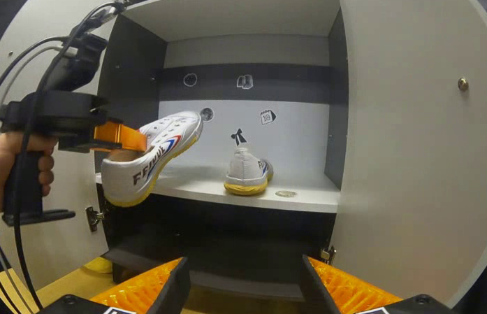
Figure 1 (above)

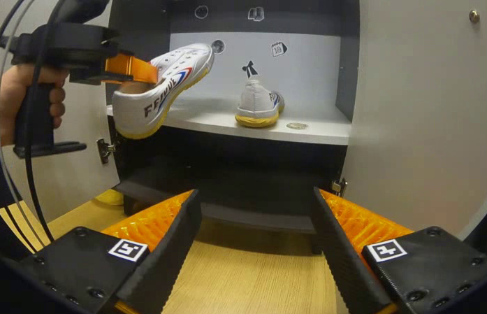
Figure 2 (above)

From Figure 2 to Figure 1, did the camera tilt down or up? up
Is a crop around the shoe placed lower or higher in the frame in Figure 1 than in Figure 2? lower
